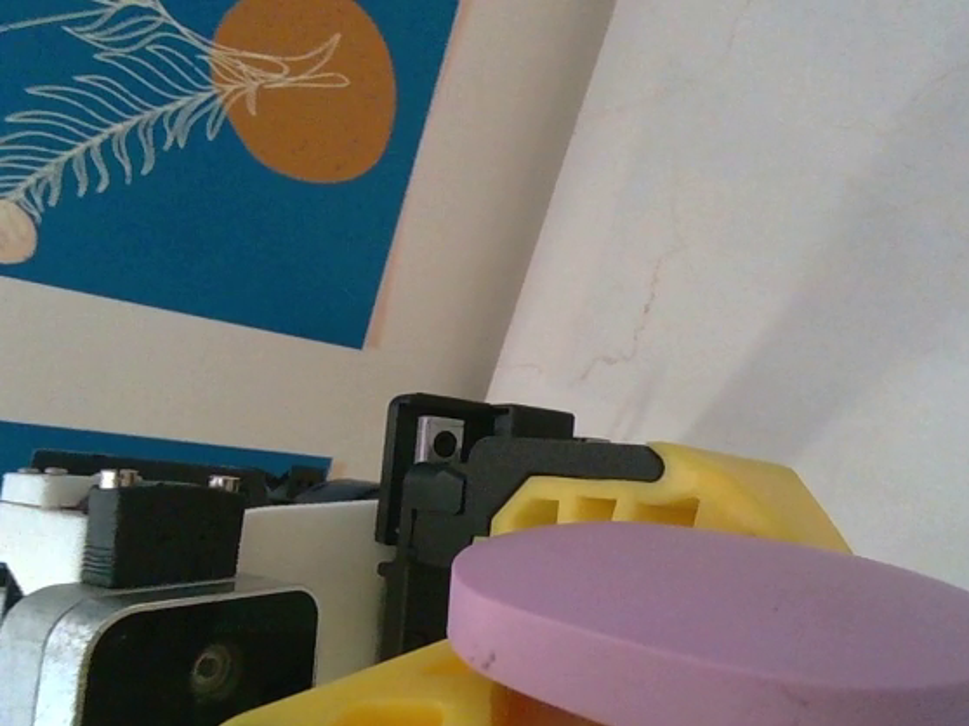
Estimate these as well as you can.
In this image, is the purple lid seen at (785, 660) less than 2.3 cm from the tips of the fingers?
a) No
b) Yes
a
